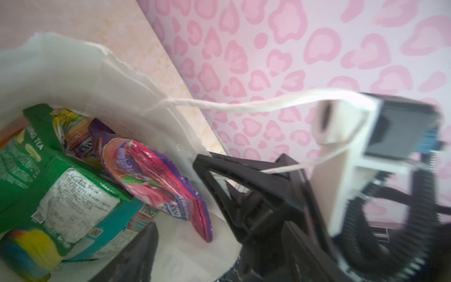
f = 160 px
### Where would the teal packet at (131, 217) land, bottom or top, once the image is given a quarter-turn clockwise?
top

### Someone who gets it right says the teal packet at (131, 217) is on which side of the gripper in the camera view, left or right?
left

